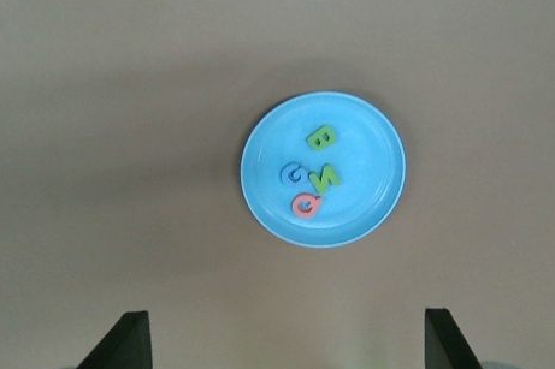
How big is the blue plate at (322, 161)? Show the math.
Physical size: about 19.5 cm
Opposite edges: (241, 169), (405, 169)
Size in the image = 405 - 241 = 164 px
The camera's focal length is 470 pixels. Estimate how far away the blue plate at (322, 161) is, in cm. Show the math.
Depth = focal length * physical size / size in the image = 470 * 19.5 / 164 = 55.9 cm
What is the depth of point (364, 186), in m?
0.583
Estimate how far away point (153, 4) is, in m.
0.504
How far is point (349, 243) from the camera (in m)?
0.608
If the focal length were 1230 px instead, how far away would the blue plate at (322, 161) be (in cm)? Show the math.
Depth = focal length * physical size / size in the image = 1230 * 19.5 / 164 = 146.2 cm
